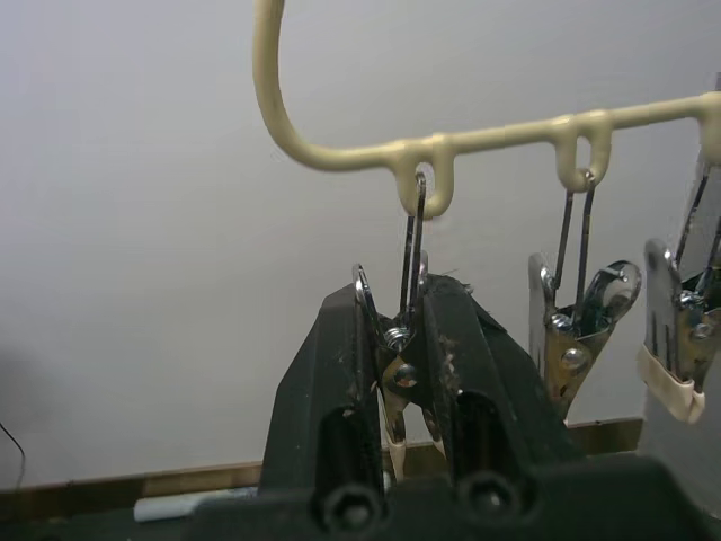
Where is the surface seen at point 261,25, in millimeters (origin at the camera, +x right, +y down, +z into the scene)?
(-22, -54, 96)

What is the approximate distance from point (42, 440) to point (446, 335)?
1.06 m

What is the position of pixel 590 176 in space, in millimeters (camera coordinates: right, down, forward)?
(69, -29, 133)

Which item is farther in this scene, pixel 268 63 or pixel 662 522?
pixel 268 63

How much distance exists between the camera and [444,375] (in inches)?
2.69

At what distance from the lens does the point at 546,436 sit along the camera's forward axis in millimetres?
62

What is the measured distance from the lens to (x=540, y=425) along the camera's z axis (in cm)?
6.3

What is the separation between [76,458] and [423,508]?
1.07 m

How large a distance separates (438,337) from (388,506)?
30mm

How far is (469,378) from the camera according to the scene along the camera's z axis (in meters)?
0.07

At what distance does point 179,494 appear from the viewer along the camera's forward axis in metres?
0.94

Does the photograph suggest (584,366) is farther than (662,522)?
Yes

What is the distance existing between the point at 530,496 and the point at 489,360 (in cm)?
2.2

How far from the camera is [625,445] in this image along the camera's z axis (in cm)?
94.5

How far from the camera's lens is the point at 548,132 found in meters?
0.12

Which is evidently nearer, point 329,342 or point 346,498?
point 346,498

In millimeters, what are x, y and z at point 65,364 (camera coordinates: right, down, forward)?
(-537, 166, 793)

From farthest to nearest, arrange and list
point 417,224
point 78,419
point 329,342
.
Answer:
point 78,419 > point 417,224 > point 329,342

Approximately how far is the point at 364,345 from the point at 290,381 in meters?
0.01

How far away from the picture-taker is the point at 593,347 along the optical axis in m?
0.12

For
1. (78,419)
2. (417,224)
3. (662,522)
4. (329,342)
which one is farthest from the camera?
(78,419)

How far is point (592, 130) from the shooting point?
0.396 ft

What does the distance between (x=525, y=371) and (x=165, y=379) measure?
2.856 feet
